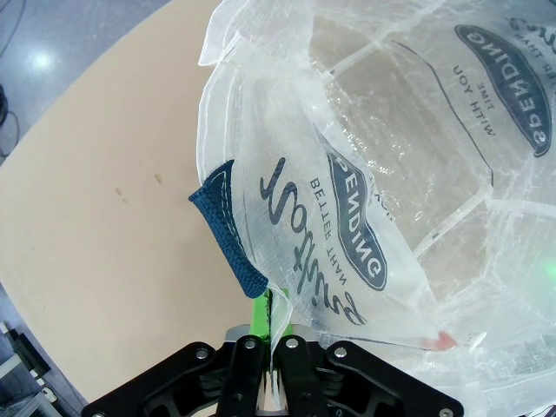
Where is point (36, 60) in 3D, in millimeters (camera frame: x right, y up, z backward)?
(-510, 340, -429)

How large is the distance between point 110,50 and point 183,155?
0.184 m

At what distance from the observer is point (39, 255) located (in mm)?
364

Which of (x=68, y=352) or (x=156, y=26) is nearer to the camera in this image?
(x=156, y=26)

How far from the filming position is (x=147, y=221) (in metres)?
0.363

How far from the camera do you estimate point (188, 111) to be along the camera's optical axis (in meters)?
0.341

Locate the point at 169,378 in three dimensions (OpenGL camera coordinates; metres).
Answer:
(-0.035, -0.047, -0.084)

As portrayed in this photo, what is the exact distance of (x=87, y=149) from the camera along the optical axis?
344 millimetres

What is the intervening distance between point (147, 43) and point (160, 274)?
0.295m

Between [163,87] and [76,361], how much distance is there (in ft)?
1.422

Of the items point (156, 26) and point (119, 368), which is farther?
point (119, 368)

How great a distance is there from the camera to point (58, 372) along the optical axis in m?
0.374

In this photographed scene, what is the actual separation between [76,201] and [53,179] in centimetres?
5.1

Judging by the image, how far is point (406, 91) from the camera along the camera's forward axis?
330mm

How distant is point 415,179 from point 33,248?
538 mm

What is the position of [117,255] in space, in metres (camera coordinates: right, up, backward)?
(-0.217, -0.039, -0.368)

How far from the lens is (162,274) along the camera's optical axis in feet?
1.228

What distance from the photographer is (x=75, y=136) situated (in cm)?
34.0

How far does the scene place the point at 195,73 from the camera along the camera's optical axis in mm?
333

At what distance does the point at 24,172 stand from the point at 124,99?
7.80 inches
